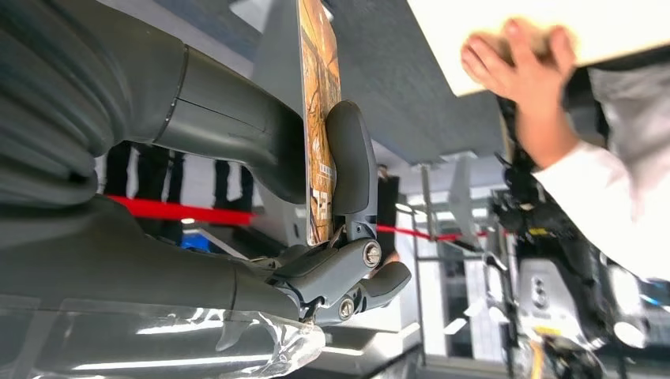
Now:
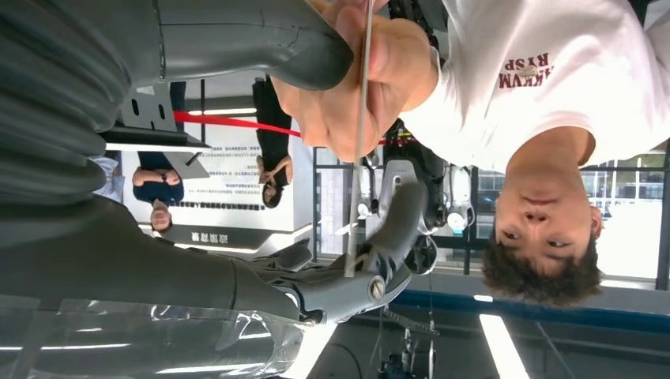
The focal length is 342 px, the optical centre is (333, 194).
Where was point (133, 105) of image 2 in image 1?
[295, 232]
